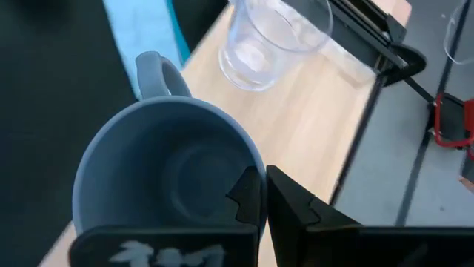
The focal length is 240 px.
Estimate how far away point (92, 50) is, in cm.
34.5
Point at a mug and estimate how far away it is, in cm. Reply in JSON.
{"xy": [170, 153], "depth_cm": 14.9}
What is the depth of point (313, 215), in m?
0.061
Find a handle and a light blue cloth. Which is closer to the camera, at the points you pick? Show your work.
Handle: pixel (161, 82), depth ~ 11.3 cm
Light blue cloth: pixel (144, 23), depth ~ 36.3 cm
Compare the depths: 11.3 < 36.3
Closer to the camera: handle
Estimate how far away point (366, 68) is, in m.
0.303
